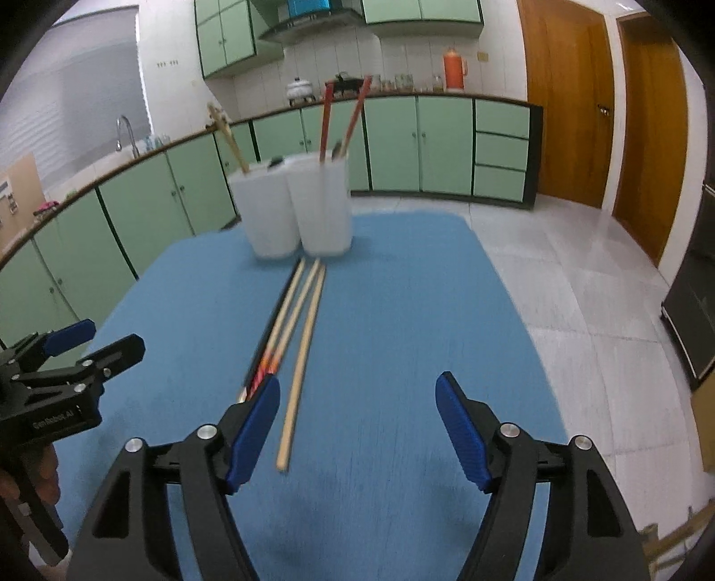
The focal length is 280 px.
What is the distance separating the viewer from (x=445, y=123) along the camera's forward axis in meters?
1.405

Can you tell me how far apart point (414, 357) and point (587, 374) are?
86.8cm

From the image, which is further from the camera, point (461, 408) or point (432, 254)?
point (432, 254)

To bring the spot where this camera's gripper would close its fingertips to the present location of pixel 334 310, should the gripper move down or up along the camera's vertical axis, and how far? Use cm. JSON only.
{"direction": "up", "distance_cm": 3.1}

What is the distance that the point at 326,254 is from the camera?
13.84 inches

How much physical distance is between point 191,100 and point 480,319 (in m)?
2.711

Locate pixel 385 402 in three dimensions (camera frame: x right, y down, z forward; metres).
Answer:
(0.020, 0.071, 0.189)

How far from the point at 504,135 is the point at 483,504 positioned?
1.896 m

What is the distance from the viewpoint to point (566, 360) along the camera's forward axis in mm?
716

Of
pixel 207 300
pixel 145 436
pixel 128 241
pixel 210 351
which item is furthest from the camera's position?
pixel 128 241

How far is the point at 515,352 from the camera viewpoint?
205mm

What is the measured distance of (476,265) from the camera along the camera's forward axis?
30.2 centimetres

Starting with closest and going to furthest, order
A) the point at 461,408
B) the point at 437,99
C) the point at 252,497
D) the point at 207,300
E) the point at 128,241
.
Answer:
the point at 461,408
the point at 252,497
the point at 207,300
the point at 128,241
the point at 437,99

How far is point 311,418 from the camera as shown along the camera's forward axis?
18.4cm

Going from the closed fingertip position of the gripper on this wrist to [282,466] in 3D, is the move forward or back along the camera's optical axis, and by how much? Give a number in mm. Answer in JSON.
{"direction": "forward", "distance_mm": 22}

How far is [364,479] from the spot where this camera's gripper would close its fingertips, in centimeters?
7.5

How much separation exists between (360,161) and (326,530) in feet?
6.596

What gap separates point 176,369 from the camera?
0.228m

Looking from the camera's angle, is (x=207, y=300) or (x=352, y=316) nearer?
(x=352, y=316)

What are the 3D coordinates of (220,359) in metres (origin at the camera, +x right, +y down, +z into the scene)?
(-0.131, 0.053, 0.234)

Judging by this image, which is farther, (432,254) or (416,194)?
(416,194)

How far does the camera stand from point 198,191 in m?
1.445

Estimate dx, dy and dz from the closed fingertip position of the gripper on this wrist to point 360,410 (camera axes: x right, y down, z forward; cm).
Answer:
(0.1, 3.9, 5.7)

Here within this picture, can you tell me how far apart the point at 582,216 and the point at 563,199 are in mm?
357

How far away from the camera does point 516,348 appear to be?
0.207 meters

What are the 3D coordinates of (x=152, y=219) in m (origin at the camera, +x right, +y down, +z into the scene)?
(-1.151, -0.475, 1.167)

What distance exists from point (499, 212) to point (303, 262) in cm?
169.1
